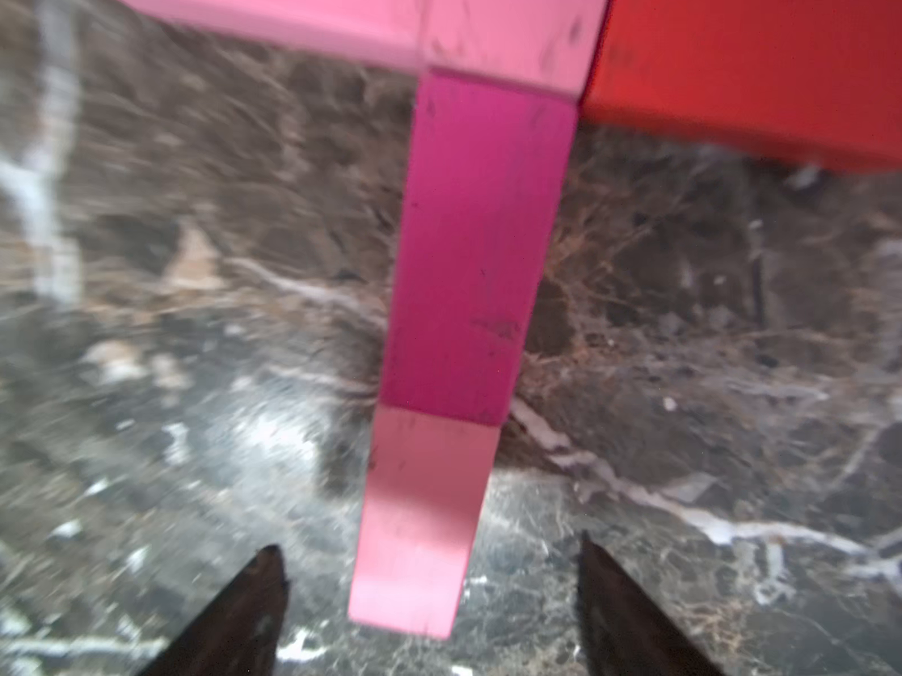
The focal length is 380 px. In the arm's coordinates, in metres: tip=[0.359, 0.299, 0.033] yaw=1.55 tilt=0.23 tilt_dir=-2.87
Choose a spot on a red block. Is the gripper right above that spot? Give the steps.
Red block: at (771, 73)
Where the gripper would land: (430, 562)
Offset right in the picture ~ 0.056 m
Offset up in the picture ~ 0.098 m
Picture right, in the arm's axes = (cos(yaw), sin(yaw)) = (cos(1.55), sin(1.55)) = (0.021, 1.000)
Picture up, in the arm's axes = (-sin(yaw), cos(yaw)) = (-1.000, 0.021)
Move = offset right * picture right + offset up * picture up = 0.056 * (0.021, 1.000) + 0.098 * (-1.000, 0.021) = (-0.097, 0.058) m
Target = tip + move = (0.359, 0.299) + (-0.097, 0.058) = (0.262, 0.357) m
Distance to move = sqrt((-0.097)**2 + 0.058**2) = 0.113 m
Lined up (within 0.02 m)? 0.113 >= 0.02, so no
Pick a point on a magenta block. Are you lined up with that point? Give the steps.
Magenta block: at (471, 249)
Where the gripper would land: (430, 562)
Offset right in the picture ~ 0.008 m
Offset up in the picture ~ 0.070 m
Picture right, in the arm's axes = (cos(yaw), sin(yaw)) = (cos(1.55), sin(1.55)) = (0.021, 1.000)
Picture up, in the arm's axes = (-sin(yaw), cos(yaw)) = (-1.000, 0.021)
Move = offset right * picture right + offset up * picture up = 0.008 * (0.021, 1.000) + 0.070 * (-1.000, 0.021) = (-0.070, 0.009) m
Target = tip + move = (0.359, 0.299) + (-0.070, 0.009) = (0.289, 0.308) m
Distance to move = sqrt((-0.070)**2 + 0.009**2) = 0.071 m
Lined up (within 0.02 m)? 0.071 >= 0.02, so no
